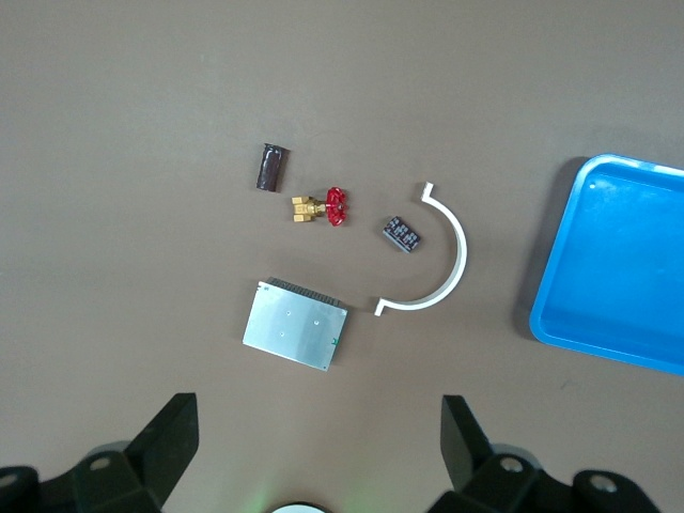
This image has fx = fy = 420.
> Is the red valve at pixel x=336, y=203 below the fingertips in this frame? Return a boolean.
False.
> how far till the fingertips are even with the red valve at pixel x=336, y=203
39.1 centimeters more.
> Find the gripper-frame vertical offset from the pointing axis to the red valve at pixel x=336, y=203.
Go 10.4 centimeters up.
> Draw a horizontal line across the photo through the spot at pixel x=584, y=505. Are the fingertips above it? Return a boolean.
True.
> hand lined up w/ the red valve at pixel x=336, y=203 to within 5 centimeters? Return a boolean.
False
